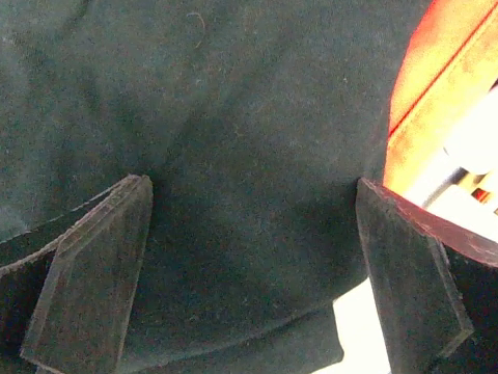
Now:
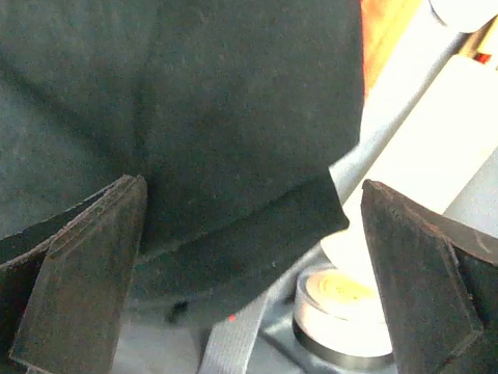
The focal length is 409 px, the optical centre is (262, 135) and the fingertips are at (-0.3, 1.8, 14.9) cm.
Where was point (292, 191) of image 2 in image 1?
[296, 320]
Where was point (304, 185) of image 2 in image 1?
[308, 315]
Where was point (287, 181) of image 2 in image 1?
[294, 309]
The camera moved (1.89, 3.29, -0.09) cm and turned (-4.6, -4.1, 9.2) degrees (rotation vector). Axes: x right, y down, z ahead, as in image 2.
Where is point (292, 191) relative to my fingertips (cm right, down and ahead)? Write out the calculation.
Same point in image 1: (296, 320)
Lens distortion: small
Without the rotation = (296, 320) rotated by (4.6, 4.1, -9.2) degrees = (350, 274)
Disparity in y = 274 - 191 = 83 px
Pixels from centre = 274 - 135 = 139 px
Depth = (focal length * move down - pixels from centre * move ahead) / disparity = (409 * 3.29 - 139 * (-0.09)) / 83 = (1345.61 - (-12.51)) / 83 = 1358.12 / 83 = 16.4 cm
Right of the camera = (x - centre x) * depth / focal length = (292 - 262) * 16.4 / 409 = 1.2 cm
Down from the camera = (y - centre y) * depth / focal length = (191 - 135) * 16.4 / 409 = 2.2 cm
From the fingertips = (right, down, depth) - fingertips = (1.2, 2.2, 16.4) - (-0.3, 1.8, 14.9) = (1.5, 0.4, 1.5) cm
Would the fingertips close on that exact spot? maybe
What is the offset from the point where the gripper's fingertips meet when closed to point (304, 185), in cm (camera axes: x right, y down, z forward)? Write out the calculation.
Same point in image 1: (308, 315)
Lens distortion: small
Without the rotation = (308, 315) rotated by (4.6, 4.1, -9.2) degrees = (361, 268)
Disparity in y = 268 - 185 = 83 px
Pixels from centre = 268 - 135 = 133 px
Depth = (focal length * move down - pixels from centre * move ahead) / disparity = (409 * 3.29 - 133 * (-0.09)) / 83 = (1345.61 - (-11.97)) / 83 = 1357.58 / 83 = 16.4 cm
Right of the camera = (x - centre x) * depth / focal length = (304 - 262) * 16.4 / 409 = 1.7 cm
Down from the camera = (y - centre y) * depth / focal length = (185 - 135) * 16.4 / 409 = 2.0 cm
From the fingertips = (right, down, depth) - fingertips = (1.7, 2.0, 16.4) - (-0.3, 1.8, 14.9) = (2.0, 0.2, 1.5) cm
Would the fingertips close on that exact spot? maybe
